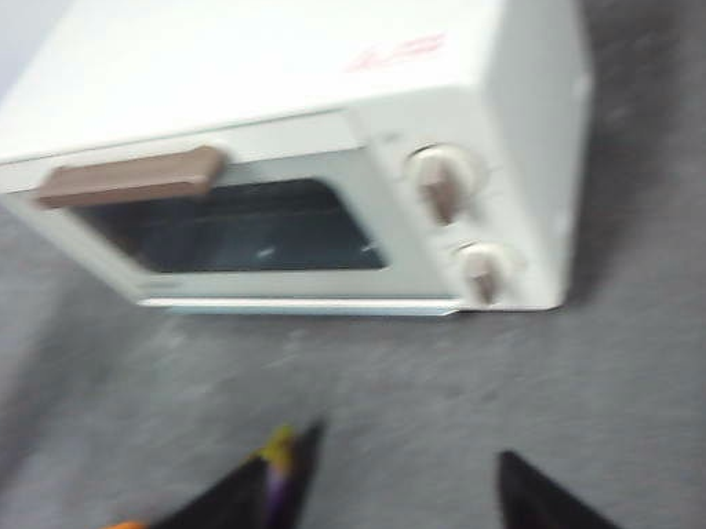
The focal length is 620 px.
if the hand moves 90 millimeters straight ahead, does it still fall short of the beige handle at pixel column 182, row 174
yes
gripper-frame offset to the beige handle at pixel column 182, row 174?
Move the gripper 4.0 inches left, 1.2 inches up and 8.5 inches forward.
